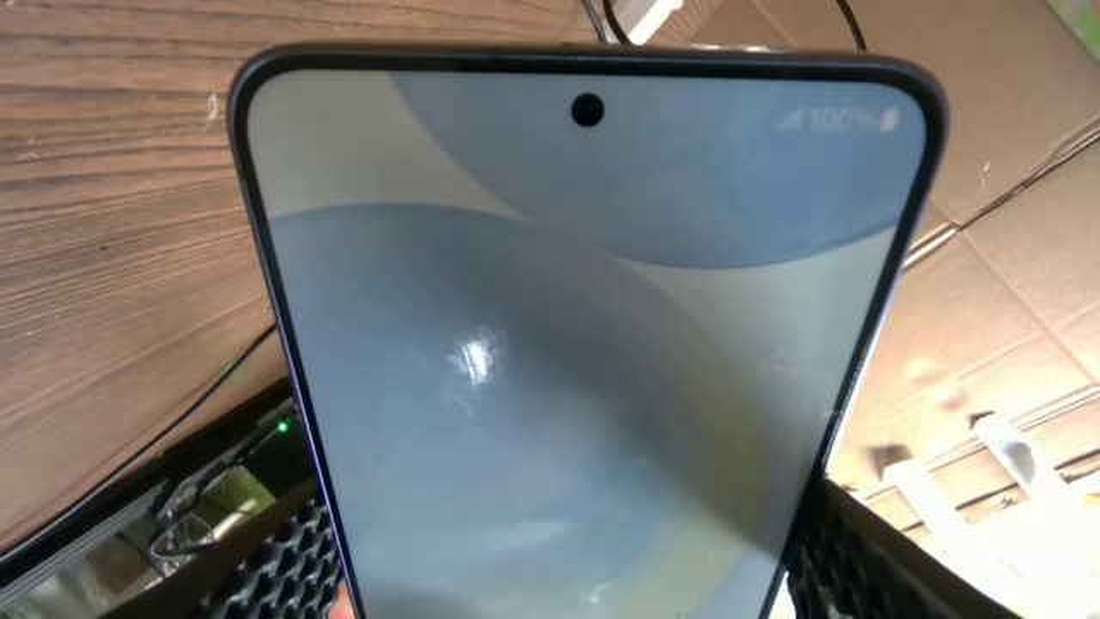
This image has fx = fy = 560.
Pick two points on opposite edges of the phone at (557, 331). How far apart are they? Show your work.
Real size ≈ 7.5 cm
Edges: (282, 331), (875, 331)
Size in pixels = 875 − 282 = 593 px
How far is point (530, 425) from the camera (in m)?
0.077
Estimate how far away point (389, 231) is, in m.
0.064
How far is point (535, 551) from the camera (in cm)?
8.8
